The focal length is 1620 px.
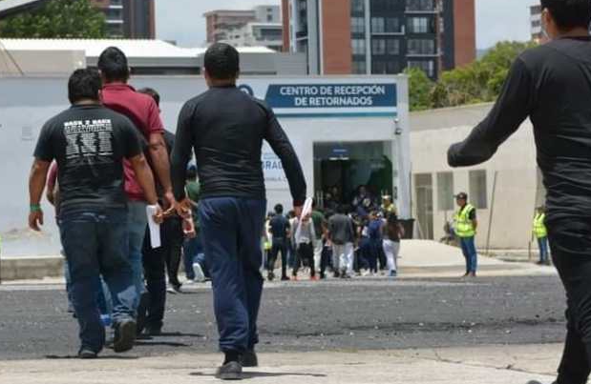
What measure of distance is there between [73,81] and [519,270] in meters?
27.8

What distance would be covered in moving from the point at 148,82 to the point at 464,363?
3200 centimetres

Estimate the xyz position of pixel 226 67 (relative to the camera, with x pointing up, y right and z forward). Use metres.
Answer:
(0.69, -0.38, 8.94)

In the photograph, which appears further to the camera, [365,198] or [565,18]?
[365,198]

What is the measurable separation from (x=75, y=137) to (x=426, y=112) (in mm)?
44883

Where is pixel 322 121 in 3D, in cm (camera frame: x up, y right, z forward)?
(189, 71, 4321)

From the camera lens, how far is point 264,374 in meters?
8.64

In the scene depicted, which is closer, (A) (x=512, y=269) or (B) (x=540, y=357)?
(B) (x=540, y=357)

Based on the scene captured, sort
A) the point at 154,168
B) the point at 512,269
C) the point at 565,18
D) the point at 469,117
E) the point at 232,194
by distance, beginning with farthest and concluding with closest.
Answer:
the point at 469,117, the point at 512,269, the point at 154,168, the point at 232,194, the point at 565,18

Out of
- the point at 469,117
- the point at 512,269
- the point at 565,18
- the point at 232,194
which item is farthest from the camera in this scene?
the point at 469,117

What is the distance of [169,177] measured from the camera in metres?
10.2

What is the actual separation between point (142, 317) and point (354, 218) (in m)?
29.0

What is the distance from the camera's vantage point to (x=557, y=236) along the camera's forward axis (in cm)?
618

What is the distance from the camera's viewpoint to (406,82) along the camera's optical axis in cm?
4372

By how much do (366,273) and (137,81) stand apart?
29.1 ft

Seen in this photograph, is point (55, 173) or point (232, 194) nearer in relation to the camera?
point (232, 194)

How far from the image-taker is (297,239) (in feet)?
108

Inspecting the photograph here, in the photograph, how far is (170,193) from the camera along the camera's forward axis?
9.70 metres

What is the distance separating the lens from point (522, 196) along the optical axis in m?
49.4

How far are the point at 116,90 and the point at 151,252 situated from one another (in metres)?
1.28

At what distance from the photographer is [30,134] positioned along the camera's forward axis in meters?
40.3

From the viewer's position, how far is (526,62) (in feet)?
20.4

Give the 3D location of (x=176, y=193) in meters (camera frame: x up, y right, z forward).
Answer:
(-0.01, -0.67, 9.09)
